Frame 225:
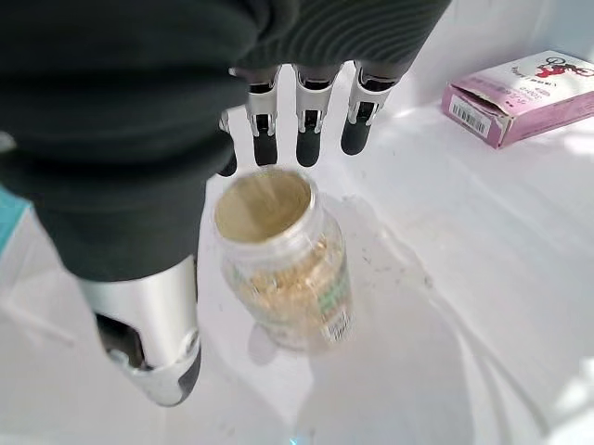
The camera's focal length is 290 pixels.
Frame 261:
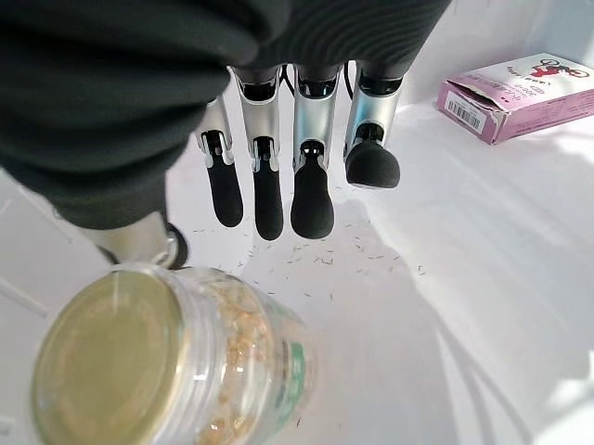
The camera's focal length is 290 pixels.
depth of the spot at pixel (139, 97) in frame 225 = 4.0 cm
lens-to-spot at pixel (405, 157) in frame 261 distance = 21.7 cm
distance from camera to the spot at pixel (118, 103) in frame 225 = 3.9 cm
